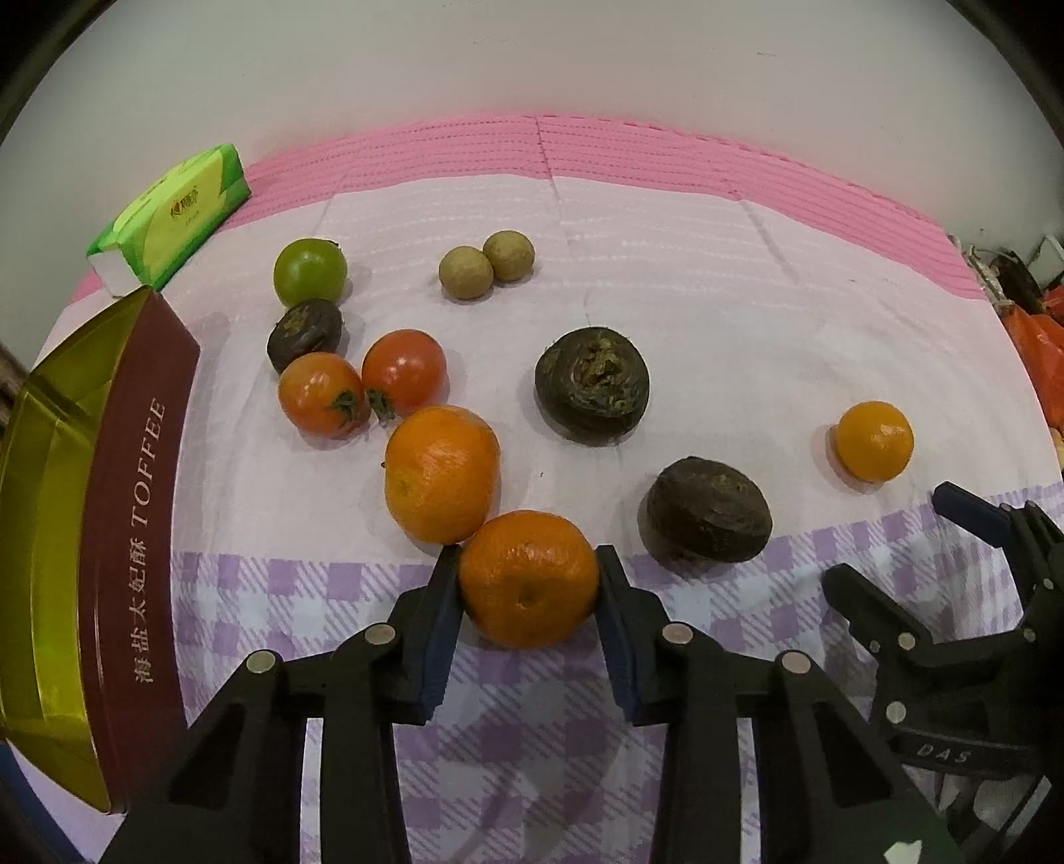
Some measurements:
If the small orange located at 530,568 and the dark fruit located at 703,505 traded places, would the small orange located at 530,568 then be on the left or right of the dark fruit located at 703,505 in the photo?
right
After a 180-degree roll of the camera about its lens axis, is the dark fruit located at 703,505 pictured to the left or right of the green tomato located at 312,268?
left
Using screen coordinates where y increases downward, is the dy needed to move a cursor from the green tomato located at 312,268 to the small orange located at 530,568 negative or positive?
positive
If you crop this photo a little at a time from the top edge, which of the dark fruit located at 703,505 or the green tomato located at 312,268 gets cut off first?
the green tomato
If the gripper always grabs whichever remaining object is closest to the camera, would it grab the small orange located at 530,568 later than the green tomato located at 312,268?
no
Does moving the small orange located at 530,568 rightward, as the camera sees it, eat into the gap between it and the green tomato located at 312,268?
no
